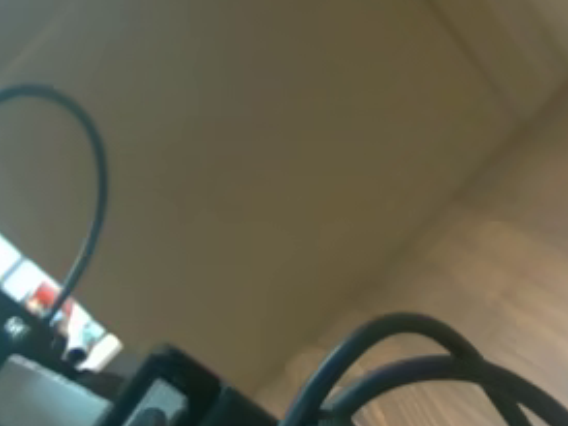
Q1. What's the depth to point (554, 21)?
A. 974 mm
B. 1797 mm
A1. A.

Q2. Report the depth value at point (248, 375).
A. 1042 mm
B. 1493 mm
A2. A.

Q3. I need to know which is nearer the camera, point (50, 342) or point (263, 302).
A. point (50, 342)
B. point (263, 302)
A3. A.

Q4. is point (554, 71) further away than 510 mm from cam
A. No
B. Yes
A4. B.

